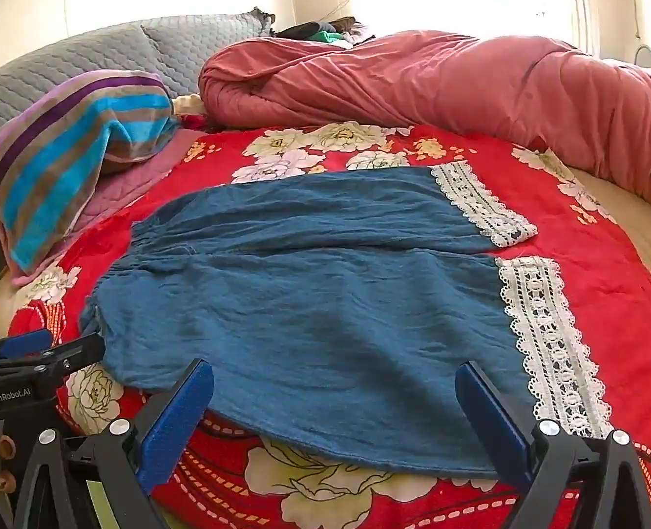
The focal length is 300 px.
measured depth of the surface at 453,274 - 0.249 meters
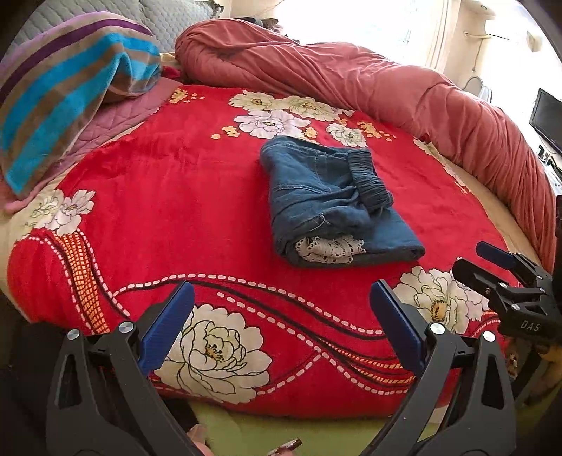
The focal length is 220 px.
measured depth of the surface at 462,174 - 0.540 meters
